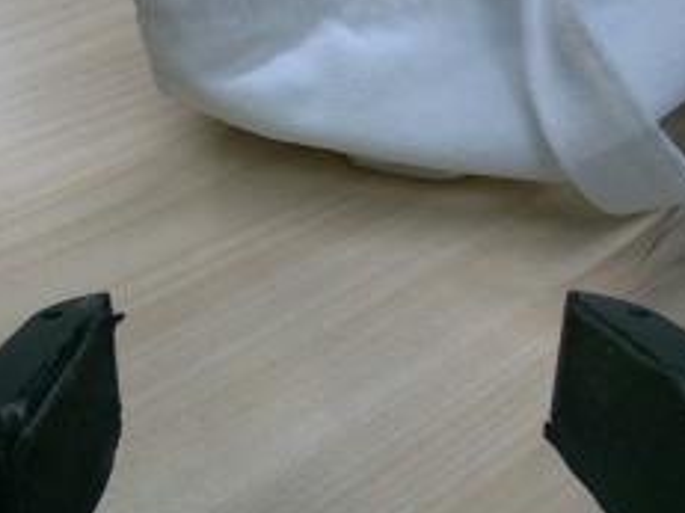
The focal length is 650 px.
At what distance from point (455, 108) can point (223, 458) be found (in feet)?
0.376

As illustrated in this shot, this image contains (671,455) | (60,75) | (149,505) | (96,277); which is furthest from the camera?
(60,75)

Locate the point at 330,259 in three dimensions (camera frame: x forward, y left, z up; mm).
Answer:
(190, 4, -1)

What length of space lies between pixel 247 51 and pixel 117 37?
0.326ft

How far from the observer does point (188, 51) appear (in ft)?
0.579

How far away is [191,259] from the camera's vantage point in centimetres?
18.4

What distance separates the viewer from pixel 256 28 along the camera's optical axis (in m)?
0.177

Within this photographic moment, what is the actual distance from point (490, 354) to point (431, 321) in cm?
1.8

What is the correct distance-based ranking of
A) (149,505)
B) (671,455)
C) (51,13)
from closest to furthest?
(671,455) < (149,505) < (51,13)

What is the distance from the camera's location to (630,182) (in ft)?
0.596

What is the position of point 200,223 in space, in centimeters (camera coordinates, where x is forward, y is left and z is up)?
(19.3, 4.3, 1.0)

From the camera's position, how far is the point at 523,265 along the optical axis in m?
0.197

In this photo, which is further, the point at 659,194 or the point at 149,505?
the point at 659,194

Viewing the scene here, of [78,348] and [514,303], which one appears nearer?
[78,348]

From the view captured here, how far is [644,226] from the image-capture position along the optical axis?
215 millimetres

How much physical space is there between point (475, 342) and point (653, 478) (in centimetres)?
9.9

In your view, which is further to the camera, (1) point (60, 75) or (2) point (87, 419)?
(1) point (60, 75)

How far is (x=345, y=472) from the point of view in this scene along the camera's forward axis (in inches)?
5.88

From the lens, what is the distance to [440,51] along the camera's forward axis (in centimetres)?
19.0

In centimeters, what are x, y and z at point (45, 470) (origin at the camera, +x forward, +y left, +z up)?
(7.0, 3.4, -2.5)

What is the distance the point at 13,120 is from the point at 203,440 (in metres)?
0.136

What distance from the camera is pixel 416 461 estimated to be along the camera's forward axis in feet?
0.504

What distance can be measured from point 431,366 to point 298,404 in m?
0.037
